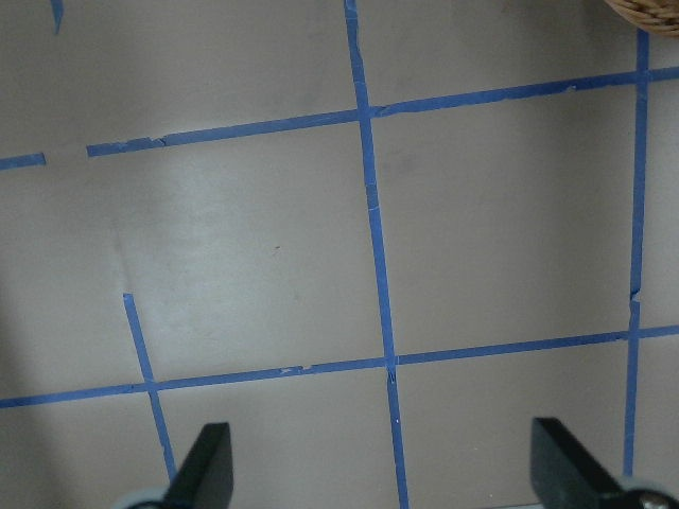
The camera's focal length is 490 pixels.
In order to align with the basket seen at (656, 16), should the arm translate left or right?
right
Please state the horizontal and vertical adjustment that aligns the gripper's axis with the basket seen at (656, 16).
20.3cm to the right / 20.1cm up
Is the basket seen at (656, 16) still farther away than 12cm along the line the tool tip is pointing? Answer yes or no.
yes
